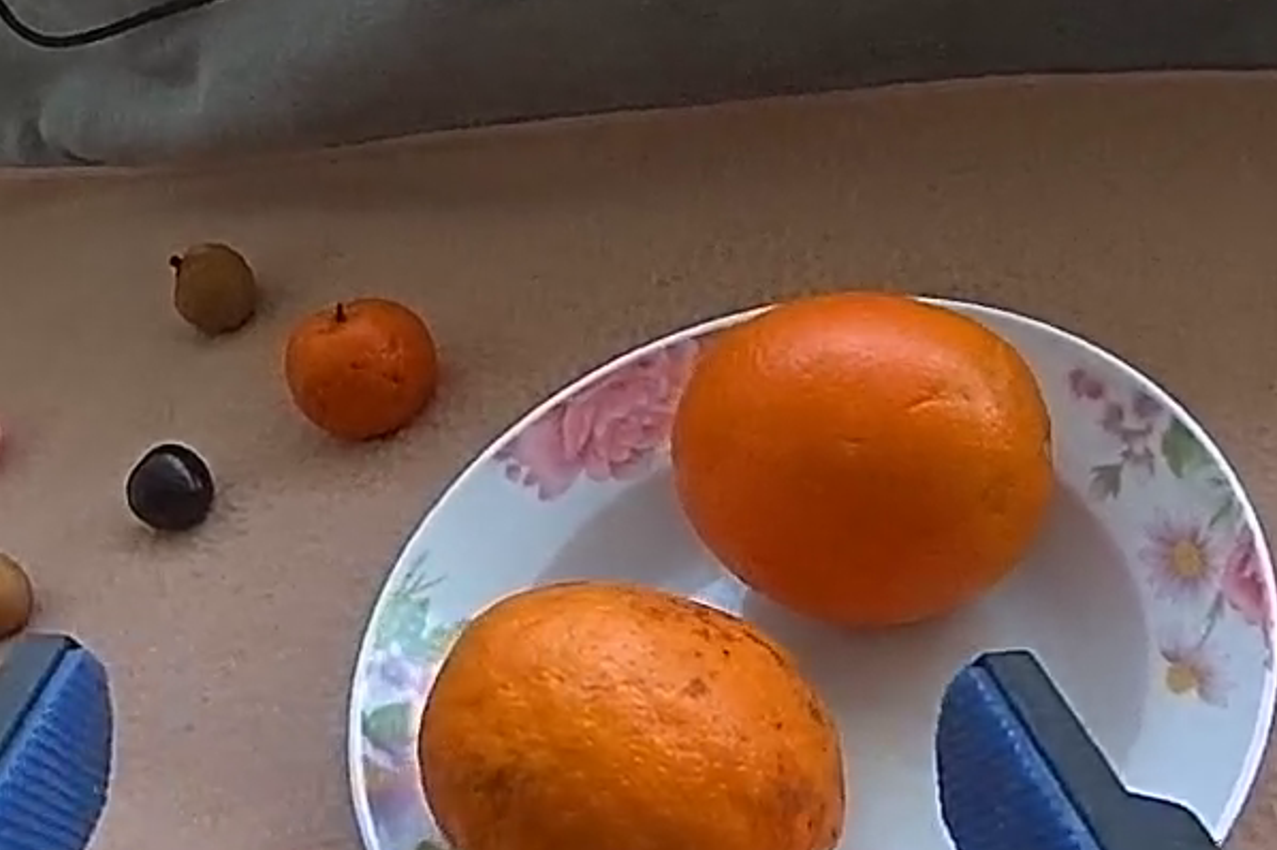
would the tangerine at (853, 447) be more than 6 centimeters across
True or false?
True

